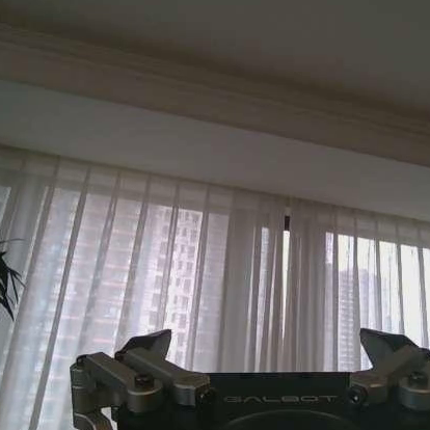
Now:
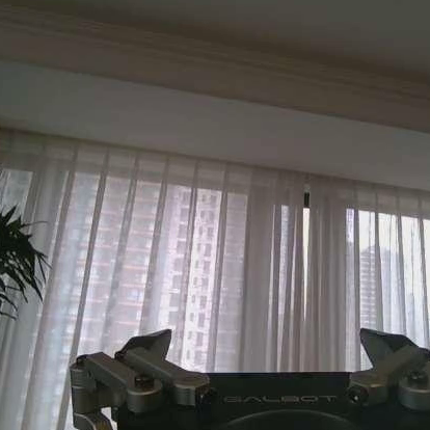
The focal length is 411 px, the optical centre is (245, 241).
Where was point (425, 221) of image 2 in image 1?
[402, 246]
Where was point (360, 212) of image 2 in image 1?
[340, 236]
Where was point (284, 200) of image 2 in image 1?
[264, 223]
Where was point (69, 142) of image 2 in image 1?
[50, 158]
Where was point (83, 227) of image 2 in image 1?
[61, 243]
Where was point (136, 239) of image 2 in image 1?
[115, 255]
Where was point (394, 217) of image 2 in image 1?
[372, 242]
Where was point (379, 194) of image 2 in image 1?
[358, 219]
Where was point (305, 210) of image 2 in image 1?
[286, 232]
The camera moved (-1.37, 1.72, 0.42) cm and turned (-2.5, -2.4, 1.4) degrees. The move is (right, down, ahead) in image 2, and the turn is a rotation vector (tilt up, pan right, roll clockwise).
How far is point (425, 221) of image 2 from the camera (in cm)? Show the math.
Same point in image 1: (402, 246)
Lens distortion: small
Corrected for the turn = (402, 246) rotated by (2.5, 2.4, -1.4) degrees = (422, 224)
Parallax in x = 422 - 425 = -3 px, too small to triangulate
Depth by eye ~ 284.5 cm
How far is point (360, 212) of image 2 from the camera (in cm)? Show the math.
Same point in image 1: (340, 236)
Lens distortion: small
Corrected for the turn = (340, 236) rotated by (2.5, 2.4, -1.4) degrees = (358, 215)
Parallax in y = 215 - 212 = 3 px, too small to triangulate
Depth by eye ~ 278.2 cm
